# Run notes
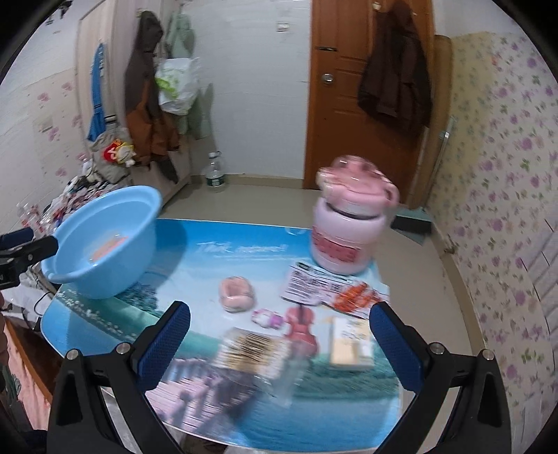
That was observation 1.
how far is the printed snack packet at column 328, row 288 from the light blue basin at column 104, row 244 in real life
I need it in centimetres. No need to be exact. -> 44
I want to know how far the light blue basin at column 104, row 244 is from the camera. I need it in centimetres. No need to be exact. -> 33
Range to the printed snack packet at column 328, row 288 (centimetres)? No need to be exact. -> 29
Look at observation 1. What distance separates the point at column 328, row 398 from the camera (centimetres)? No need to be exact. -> 17
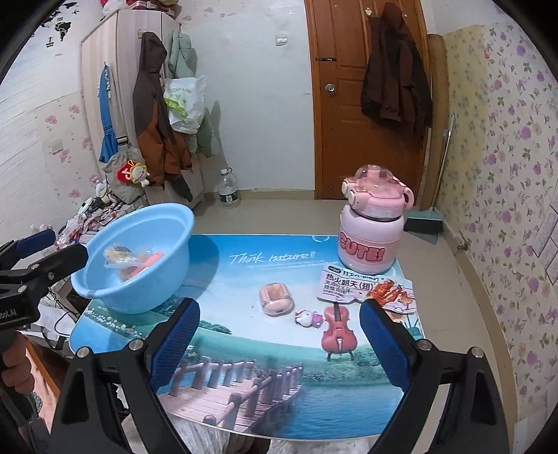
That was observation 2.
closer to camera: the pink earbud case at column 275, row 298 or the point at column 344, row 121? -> pink earbud case at column 275, row 298
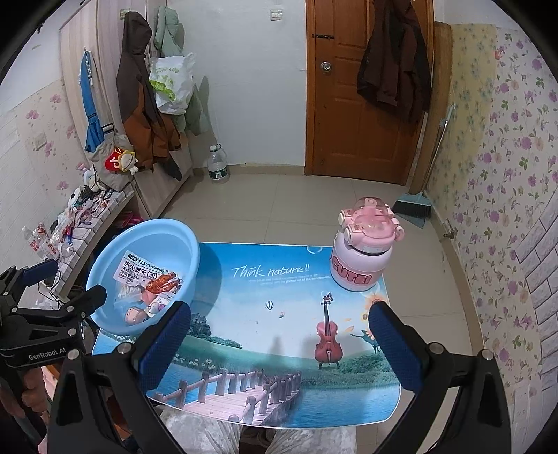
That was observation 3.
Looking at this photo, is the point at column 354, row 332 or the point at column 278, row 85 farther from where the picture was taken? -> point at column 278, row 85
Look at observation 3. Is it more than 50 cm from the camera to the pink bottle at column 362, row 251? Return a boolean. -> False
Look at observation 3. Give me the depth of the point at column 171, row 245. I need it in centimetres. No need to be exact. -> 42
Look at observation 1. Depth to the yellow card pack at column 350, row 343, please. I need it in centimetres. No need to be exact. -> 20
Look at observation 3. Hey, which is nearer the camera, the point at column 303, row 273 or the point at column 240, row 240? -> point at column 303, row 273
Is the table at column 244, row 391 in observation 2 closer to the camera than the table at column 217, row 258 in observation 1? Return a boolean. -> True
